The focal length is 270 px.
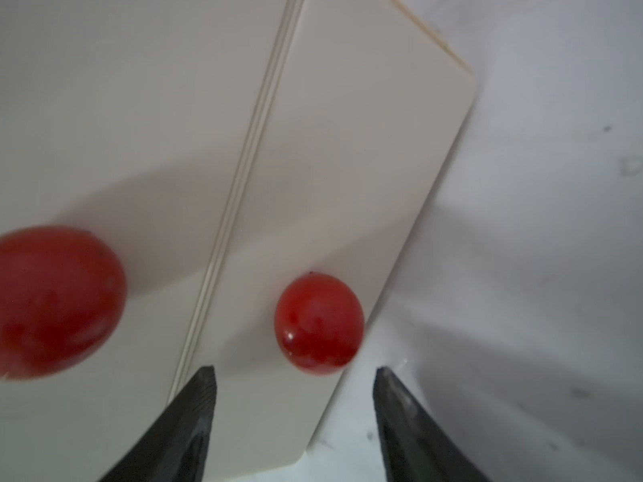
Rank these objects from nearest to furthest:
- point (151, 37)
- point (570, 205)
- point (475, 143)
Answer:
point (151, 37), point (570, 205), point (475, 143)

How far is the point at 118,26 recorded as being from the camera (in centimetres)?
5.5

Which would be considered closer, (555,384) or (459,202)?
(555,384)

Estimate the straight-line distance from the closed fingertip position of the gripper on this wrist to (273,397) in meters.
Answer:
0.023

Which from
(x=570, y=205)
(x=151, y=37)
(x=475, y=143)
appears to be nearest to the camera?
(x=151, y=37)

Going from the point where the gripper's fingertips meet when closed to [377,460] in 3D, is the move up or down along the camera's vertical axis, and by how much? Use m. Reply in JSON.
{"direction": "down", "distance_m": 0.032}

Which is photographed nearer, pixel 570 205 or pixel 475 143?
pixel 570 205

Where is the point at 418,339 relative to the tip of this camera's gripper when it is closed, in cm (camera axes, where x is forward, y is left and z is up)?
(0.9, -4.5, 1.4)

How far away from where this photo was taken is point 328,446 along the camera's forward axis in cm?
13.3

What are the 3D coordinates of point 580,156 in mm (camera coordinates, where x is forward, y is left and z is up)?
(80, -69, 21)

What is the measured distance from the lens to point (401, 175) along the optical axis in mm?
102

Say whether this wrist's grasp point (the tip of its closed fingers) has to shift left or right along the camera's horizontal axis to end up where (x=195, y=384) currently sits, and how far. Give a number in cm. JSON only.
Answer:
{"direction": "left", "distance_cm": 2.9}

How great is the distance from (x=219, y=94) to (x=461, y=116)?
0.282ft

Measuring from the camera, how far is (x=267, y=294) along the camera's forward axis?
9.5 centimetres

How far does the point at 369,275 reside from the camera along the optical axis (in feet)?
0.370

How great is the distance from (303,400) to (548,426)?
8.3cm

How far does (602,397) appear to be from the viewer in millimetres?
69

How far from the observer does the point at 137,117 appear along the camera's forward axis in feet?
0.206

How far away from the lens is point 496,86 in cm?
10.0

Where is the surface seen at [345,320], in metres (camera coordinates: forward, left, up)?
(0.089, -0.007, -0.024)

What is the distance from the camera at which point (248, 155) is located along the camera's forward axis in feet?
0.255

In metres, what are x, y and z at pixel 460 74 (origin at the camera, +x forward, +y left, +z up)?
(0.097, -0.047, 0.054)

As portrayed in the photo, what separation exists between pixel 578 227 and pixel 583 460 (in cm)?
5.0

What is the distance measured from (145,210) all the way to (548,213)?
112mm

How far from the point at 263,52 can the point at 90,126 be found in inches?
1.86

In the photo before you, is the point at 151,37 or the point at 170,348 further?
the point at 170,348

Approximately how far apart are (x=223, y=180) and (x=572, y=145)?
0.098 metres
